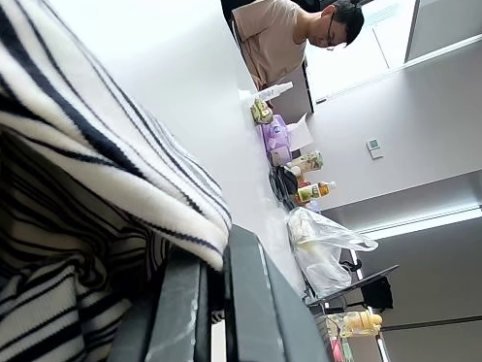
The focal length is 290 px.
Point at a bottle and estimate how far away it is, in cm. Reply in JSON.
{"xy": [317, 189], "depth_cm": 111.7}
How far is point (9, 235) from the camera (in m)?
0.083
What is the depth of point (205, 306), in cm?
6.0
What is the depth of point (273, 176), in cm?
87.4
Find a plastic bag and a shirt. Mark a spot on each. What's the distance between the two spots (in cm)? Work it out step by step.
Plastic bag: pixel (317, 238), depth ≈ 82.8 cm
Shirt: pixel (266, 21), depth ≈ 143.3 cm
Difference across the image ≈ 100.4 cm
Depth difference = 143.3 - 82.8 = 60.5 cm
Straight-line distance = √(difference across the image² + depth difference²) = √(100.4² + 60.5²) = 117.2 cm
